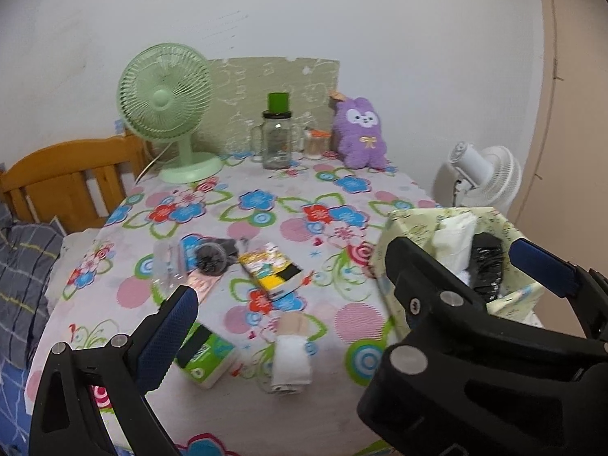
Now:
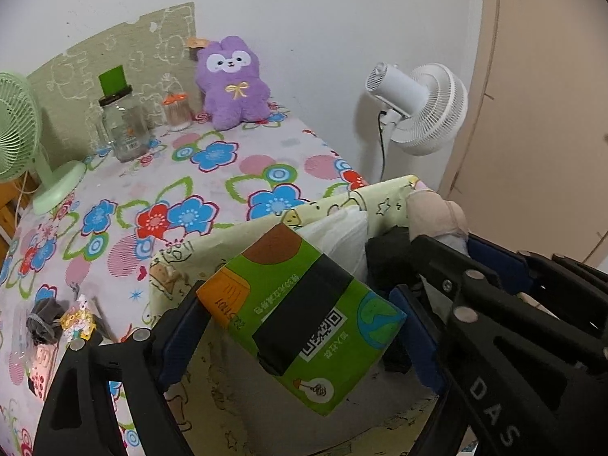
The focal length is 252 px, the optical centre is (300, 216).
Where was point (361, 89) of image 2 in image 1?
[442, 160]
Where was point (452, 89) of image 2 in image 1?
[511, 168]
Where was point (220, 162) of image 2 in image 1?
[359, 189]
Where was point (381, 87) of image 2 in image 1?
[460, 161]
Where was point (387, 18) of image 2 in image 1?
[469, 104]
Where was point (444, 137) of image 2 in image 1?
[501, 206]
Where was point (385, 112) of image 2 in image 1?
[460, 181]
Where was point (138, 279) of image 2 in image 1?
[314, 244]
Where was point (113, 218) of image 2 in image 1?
[276, 204]
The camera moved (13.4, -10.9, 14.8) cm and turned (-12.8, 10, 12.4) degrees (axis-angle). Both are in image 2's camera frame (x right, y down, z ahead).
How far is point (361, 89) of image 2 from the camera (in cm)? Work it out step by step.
Same point in image 1: (442, 160)
Lens distortion: too large to triangulate
Depth ≈ 69.3 cm
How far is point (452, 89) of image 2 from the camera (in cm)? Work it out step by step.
Same point in image 1: (511, 168)
Lens distortion: too large to triangulate
Depth ≈ 48.1 cm
